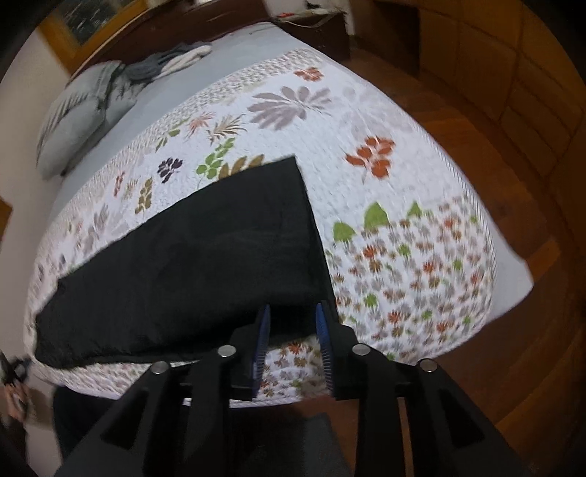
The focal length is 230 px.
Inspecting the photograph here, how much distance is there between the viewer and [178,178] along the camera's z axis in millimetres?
351

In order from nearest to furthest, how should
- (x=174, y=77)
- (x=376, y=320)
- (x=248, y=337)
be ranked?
(x=248, y=337) < (x=376, y=320) < (x=174, y=77)

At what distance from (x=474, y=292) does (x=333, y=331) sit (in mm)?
176

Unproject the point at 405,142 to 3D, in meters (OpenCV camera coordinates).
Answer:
(0.151, -0.142, 0.248)

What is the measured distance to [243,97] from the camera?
0.422 metres

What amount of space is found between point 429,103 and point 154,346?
1.527 meters

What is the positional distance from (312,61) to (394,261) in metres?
0.563

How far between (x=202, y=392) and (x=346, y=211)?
204 mm

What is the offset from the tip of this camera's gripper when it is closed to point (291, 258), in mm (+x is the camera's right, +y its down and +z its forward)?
(-2, -28, 72)

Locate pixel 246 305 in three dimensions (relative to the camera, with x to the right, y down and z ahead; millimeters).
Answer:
(-39, 47, 183)

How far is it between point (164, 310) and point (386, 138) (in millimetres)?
348

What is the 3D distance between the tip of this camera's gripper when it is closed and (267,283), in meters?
0.063

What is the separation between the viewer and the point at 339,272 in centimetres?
20.4

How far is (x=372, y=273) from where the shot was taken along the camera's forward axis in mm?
196

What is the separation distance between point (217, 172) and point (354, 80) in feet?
1.070

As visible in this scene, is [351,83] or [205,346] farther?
[351,83]

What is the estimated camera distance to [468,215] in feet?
0.617

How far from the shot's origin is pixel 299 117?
1.024 ft

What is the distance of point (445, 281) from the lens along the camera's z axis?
0.175 meters

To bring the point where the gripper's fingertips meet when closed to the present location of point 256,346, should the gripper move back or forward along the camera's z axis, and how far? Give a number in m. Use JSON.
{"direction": "back", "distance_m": 0.045}

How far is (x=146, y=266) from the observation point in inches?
10.19

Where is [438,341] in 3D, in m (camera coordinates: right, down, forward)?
(0.139, 0.087, 0.168)

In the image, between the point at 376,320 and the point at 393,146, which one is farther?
the point at 393,146

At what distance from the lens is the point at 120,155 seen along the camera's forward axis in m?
0.575

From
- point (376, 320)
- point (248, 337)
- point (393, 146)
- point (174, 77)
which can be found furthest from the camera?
point (174, 77)

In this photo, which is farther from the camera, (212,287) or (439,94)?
(439,94)

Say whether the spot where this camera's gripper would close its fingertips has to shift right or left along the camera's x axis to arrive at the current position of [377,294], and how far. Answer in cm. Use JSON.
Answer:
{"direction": "right", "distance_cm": 7.5}
